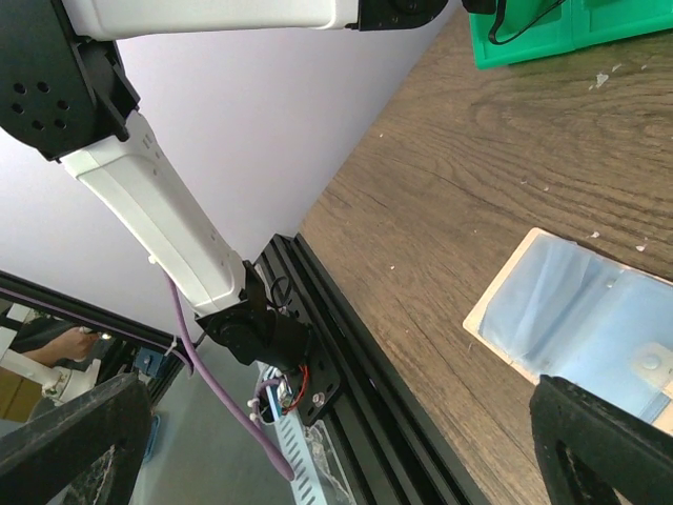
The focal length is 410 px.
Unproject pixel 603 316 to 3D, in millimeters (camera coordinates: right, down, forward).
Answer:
(178, 42, 269)

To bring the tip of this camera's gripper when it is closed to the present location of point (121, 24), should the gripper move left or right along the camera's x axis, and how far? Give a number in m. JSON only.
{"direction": "left", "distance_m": 0.132}

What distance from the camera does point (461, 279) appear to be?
0.39 metres

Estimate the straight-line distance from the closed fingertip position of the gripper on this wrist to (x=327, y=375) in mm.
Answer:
374

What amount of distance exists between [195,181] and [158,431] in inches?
18.63

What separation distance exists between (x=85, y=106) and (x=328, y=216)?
419mm

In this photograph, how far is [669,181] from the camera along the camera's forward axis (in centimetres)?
28.6

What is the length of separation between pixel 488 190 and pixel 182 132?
482mm

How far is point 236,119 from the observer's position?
67.0cm

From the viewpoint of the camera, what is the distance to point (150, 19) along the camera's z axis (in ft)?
0.82

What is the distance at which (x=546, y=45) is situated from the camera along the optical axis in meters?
0.40

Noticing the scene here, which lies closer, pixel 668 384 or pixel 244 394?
pixel 668 384

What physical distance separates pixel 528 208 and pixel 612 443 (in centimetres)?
33.3

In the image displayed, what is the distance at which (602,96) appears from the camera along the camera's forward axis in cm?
36.2

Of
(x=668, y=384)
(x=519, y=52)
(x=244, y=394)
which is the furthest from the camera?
(x=244, y=394)

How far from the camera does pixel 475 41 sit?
0.46 m

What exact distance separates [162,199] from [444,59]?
0.47 m

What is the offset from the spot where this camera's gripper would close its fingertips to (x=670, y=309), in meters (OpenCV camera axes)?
(0.198, 0.000, 0.146)

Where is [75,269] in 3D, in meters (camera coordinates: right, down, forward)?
(-0.440, 0.030, 0.691)

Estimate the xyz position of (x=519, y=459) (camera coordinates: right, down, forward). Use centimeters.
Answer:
(12.7, 14.1, 27.7)

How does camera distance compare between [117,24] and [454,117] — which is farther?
[454,117]

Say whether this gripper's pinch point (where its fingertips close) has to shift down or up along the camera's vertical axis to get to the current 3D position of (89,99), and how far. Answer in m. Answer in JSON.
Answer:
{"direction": "up", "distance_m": 0.132}

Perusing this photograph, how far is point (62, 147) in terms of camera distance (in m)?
0.27

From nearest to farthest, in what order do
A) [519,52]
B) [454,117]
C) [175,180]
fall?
[175,180] < [519,52] < [454,117]

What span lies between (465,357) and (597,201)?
0.16m

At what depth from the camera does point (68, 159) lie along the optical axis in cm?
29.1

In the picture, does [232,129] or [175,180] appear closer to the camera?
[175,180]
